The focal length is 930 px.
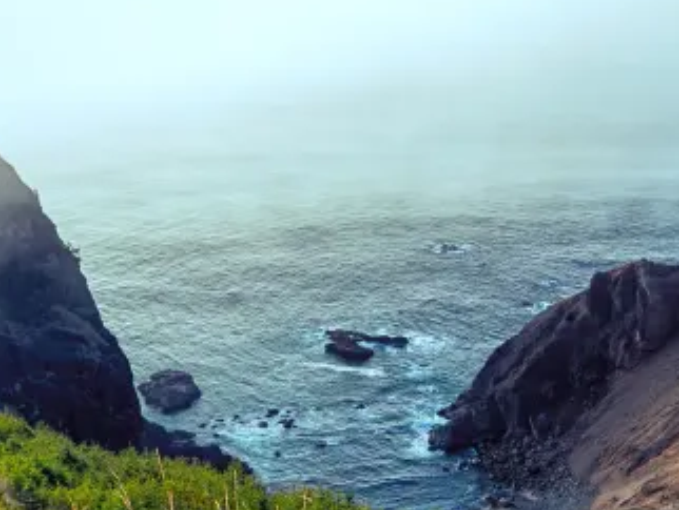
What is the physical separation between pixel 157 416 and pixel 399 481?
19975 millimetres

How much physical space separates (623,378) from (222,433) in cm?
2518

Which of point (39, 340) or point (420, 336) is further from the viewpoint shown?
point (420, 336)

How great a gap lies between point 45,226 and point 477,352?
33.8 metres

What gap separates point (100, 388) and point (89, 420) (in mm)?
2934

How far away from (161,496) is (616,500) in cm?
2935

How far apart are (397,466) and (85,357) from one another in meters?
20.0

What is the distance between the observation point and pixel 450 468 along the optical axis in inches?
2116

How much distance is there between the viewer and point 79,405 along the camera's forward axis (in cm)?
5247

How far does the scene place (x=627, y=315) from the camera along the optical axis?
54206 mm

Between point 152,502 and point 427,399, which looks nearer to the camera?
point 152,502

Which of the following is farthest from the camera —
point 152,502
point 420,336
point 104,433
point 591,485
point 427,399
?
point 420,336

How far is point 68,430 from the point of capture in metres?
51.0

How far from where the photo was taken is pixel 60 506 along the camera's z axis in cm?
1261

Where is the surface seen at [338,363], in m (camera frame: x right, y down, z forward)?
(-0.10, 8.31, 70.37)

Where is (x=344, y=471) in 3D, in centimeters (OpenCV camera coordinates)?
(31, 1261, 5331)

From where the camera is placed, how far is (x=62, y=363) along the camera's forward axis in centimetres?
5411

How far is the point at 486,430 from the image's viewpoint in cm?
5621

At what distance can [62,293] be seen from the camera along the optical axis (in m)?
62.7

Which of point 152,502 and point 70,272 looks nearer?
point 152,502

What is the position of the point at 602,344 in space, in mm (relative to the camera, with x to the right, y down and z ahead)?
(15274, 5316, 54955)

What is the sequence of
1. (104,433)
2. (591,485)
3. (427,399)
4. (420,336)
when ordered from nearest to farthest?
1. (591,485)
2. (104,433)
3. (427,399)
4. (420,336)

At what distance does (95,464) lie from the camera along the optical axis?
66.5 feet
